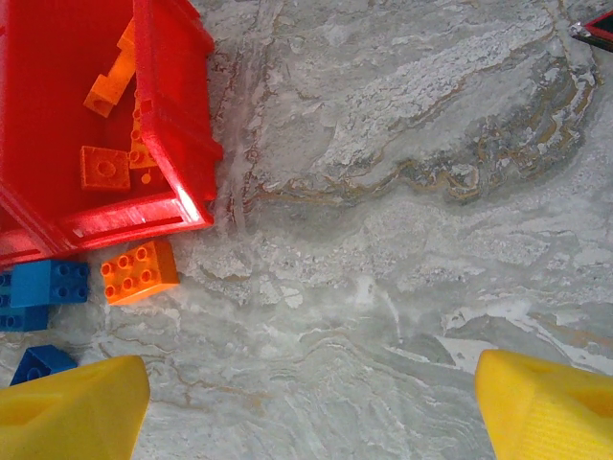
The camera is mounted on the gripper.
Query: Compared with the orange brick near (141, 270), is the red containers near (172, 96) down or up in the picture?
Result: up
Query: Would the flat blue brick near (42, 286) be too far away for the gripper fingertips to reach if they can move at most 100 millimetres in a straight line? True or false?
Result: true
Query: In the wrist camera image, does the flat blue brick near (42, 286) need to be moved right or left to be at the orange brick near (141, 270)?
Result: right
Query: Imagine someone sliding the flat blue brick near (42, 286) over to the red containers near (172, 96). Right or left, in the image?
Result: right
